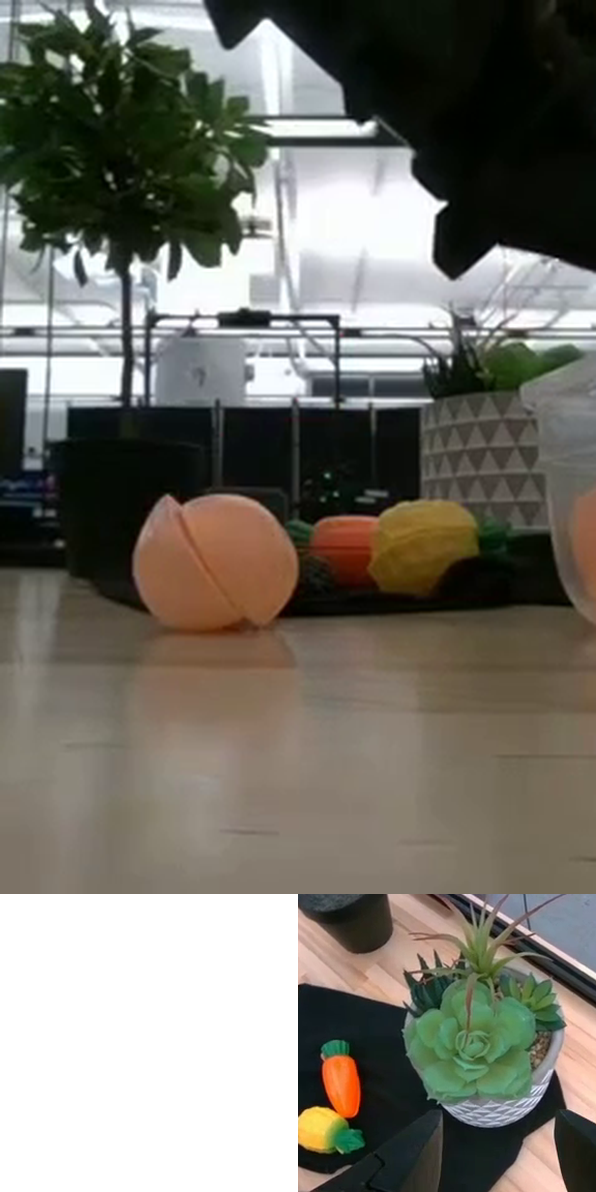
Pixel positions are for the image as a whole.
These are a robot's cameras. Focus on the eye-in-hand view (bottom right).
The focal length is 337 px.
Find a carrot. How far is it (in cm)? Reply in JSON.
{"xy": [342, 1085], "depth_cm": 37.7}
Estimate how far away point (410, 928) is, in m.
0.50
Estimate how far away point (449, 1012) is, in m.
0.25
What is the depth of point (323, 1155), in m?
0.38
